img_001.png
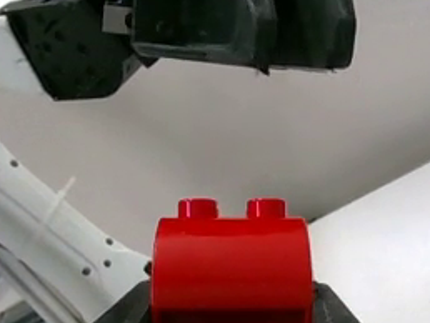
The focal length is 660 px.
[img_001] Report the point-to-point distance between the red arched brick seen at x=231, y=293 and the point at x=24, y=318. 103.8 cm
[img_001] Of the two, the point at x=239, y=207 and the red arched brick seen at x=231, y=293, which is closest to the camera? the red arched brick seen at x=231, y=293
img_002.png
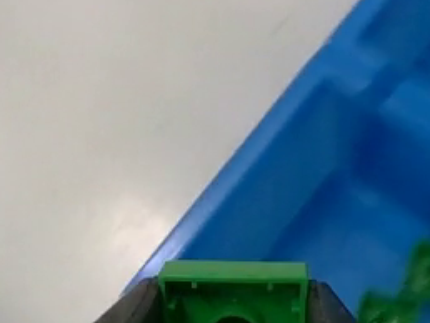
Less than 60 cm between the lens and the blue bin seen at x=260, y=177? yes
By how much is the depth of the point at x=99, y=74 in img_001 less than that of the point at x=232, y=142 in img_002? 6.8 cm
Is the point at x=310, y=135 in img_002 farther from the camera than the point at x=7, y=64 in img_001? no
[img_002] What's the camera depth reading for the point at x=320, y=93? 31.5 cm
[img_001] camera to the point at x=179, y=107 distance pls 81.4 cm
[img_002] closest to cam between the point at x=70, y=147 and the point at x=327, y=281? the point at x=327, y=281
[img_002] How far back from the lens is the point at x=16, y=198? 44.0 cm
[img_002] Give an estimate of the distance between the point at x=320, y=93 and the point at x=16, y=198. 22.8 cm
